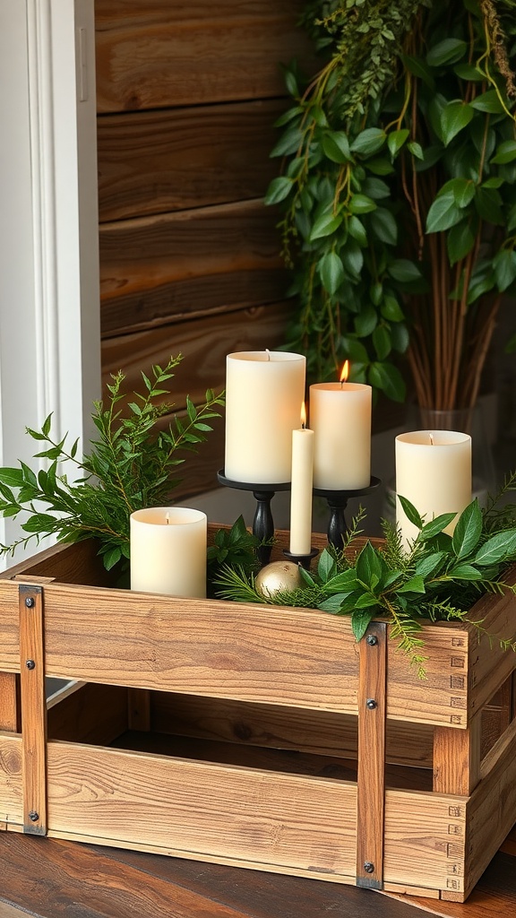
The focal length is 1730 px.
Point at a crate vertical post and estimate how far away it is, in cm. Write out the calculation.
Pixel: (371, 757)
Edge pixels: (369, 887), (374, 621)
Size in pixels = √((374 - 369)² + (887 - 621)²) = 266 px
Actual size ≈ 24.6 cm
Depth = focal length × actual size / size in pixels = 1730 × 24.6 / 266 = 160.0 cm
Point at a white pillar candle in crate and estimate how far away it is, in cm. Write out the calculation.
Pixel: (262, 414)
Edge pixels: (255, 483), (269, 350)
Size in pixels = √((269 - 255)² + (483 - 350)²) = 134 px
Actual size ≈ 13.4 cm
Depth = focal length × actual size / size in pixels = 1730 × 13.4 / 134 = 173.0 cm
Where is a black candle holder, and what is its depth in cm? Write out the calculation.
Pixel: (260, 512)
Edge pixels: (251, 482), (270, 559)
Size in pixels = √((270 - 251)² + (559 - 482)²) = 79 px
Actual size ≈ 8.3 cm
Depth = focal length × actual size / size in pixels = 1730 × 8.3 / 79 = 181.8 cm
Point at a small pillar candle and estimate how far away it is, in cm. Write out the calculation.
Pixel: (302, 489)
Edge pixels: (300, 553), (304, 405)
Size in pixels = √((304 - 300)² + (553 - 405)²) = 148 px
Actual size ≈ 14.6 cm
Depth = focal length × actual size / size in pixels = 1730 × 14.6 / 148 = 170.7 cm
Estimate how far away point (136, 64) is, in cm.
240.8
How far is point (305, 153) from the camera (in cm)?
265.5
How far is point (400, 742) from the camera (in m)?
1.848
